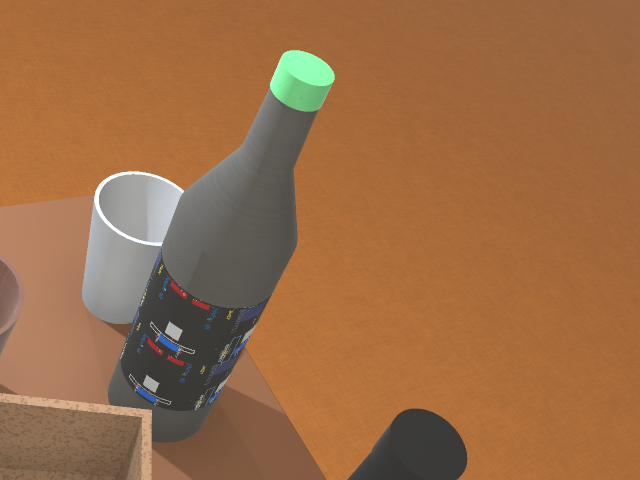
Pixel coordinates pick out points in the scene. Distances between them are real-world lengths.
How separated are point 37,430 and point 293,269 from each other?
1.232 meters

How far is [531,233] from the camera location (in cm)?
218.7

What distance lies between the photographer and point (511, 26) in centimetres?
306.9

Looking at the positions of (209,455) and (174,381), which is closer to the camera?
(174,381)

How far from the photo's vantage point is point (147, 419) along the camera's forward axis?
21.27 inches

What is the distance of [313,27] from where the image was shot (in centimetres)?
250.9

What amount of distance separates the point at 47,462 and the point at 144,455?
0.082 meters

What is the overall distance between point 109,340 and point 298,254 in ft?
3.739

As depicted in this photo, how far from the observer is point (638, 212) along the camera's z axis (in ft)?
8.116

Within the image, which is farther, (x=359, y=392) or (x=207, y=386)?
(x=359, y=392)

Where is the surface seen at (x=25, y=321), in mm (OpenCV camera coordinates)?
(-218, 60, 649)

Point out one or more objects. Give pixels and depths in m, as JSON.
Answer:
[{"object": "cup", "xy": [120, 253], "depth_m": 0.617}]

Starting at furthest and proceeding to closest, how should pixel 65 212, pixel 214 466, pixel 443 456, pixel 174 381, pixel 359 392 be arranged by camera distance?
pixel 359 392
pixel 65 212
pixel 214 466
pixel 174 381
pixel 443 456

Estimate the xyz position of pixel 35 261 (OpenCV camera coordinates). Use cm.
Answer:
(-22.4, 1.7, 69.2)

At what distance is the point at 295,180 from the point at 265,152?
4.908ft

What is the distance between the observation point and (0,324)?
56.2 cm

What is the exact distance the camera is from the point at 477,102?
257.0 cm

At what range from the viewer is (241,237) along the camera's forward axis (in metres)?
0.497
